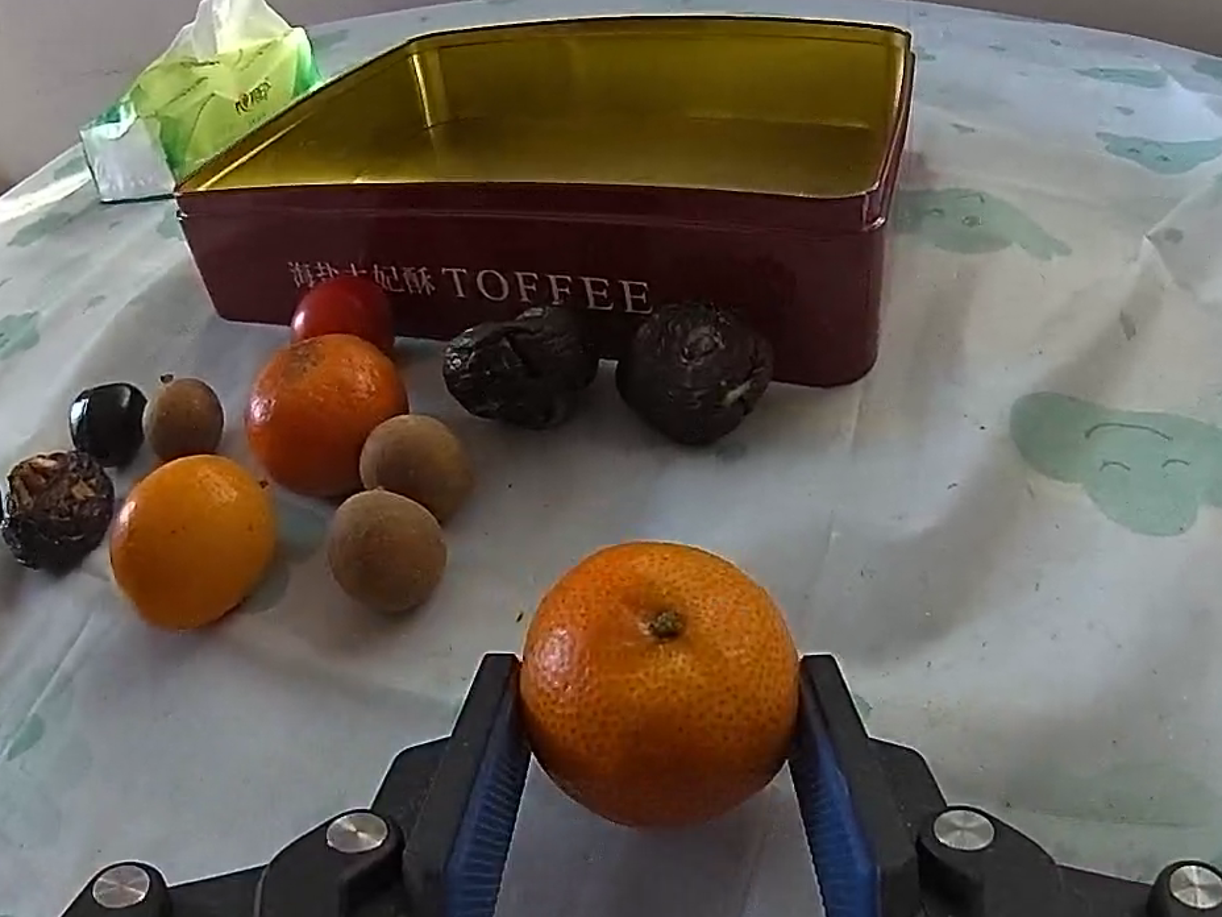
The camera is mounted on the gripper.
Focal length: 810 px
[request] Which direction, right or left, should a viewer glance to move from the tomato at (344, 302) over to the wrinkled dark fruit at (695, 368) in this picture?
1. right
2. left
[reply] 1. right
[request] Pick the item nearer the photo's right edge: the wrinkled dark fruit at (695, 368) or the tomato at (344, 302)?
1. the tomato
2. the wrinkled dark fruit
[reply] 2. the wrinkled dark fruit
